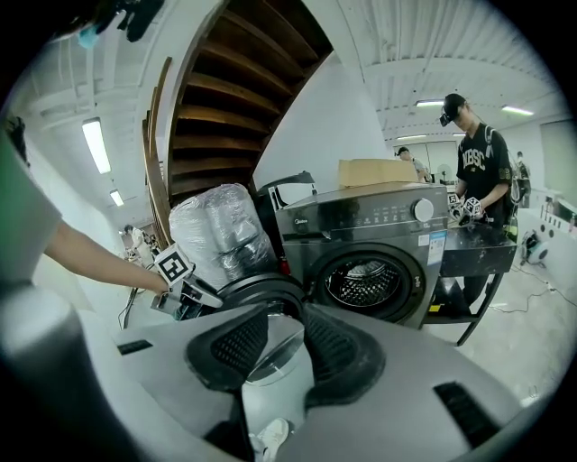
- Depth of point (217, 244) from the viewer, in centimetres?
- About 79.5 centimetres
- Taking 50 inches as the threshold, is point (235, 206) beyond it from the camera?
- Nope
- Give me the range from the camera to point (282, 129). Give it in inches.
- About 57.2 inches
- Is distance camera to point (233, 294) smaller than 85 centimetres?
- Yep
